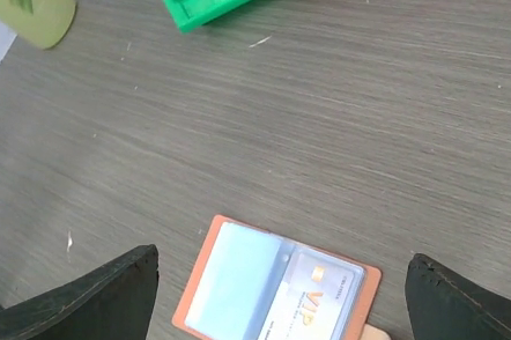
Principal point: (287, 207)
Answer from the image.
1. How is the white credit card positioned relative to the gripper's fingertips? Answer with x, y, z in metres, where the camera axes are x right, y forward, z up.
[0.014, 0.196, -0.068]
